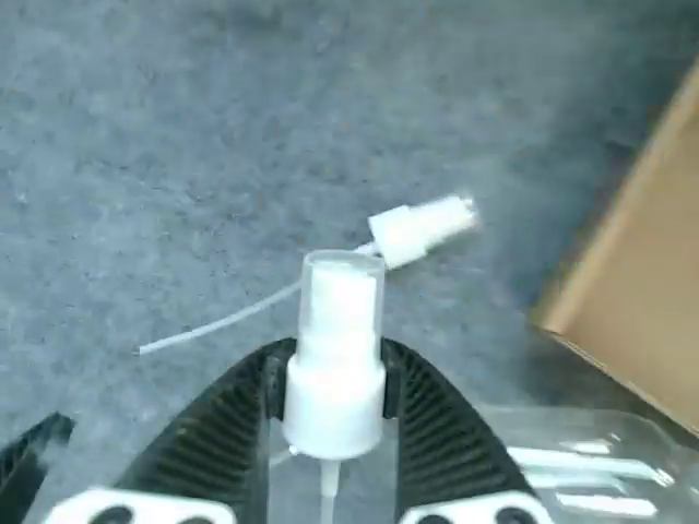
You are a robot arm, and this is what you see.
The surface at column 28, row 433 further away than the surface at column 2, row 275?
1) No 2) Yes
1)
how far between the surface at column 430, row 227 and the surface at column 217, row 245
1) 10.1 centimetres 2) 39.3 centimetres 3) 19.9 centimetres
1)
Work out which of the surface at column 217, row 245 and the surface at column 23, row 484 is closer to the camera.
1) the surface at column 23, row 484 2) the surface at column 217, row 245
1)
